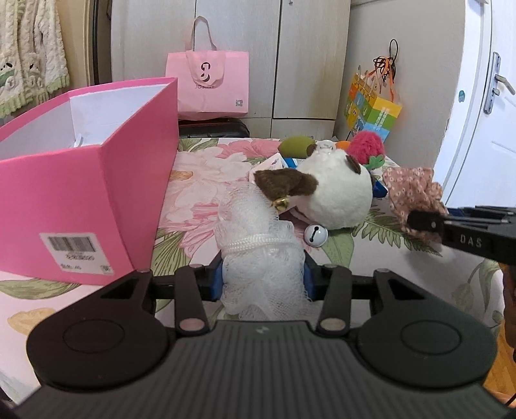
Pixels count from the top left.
What's the minimum gripper opening that fits around the silver bell near <315, 235>? Use cm. -> 2.2
distance the open pink box near <87, 180> and the silver bell near <315, 235>
Use cm. -> 17.1
Which one is more in the foreground, the open pink box near <87, 180> or the silver bell near <315, 235>? -> open pink box
